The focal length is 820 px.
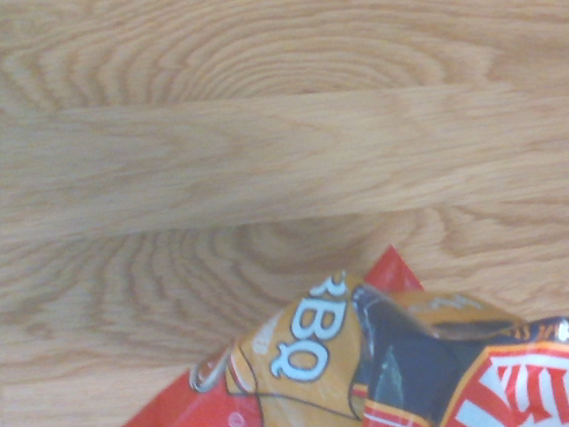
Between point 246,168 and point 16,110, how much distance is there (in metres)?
0.091

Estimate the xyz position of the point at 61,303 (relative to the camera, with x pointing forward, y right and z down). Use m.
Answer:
(0.314, -0.083, 0.033)

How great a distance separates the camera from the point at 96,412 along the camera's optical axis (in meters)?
0.309

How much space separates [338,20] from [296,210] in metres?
0.082

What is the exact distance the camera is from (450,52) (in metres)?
0.340

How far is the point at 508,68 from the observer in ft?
1.116

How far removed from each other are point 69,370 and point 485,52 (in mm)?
209

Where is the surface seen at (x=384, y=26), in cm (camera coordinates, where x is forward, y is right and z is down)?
(33.9, 4.2, -7.9)

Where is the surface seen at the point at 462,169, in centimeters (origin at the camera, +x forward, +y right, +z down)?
(33.2, 7.3, -1.8)

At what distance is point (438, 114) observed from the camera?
335 mm

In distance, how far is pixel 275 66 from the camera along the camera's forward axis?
33.3cm

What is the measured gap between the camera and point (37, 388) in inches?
12.19

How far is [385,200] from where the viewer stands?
1.076ft

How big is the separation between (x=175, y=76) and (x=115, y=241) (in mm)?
69

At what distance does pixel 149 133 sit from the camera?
1.068ft

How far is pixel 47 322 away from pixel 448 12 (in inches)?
7.97

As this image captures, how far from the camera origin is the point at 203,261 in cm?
32.0

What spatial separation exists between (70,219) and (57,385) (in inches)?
2.41
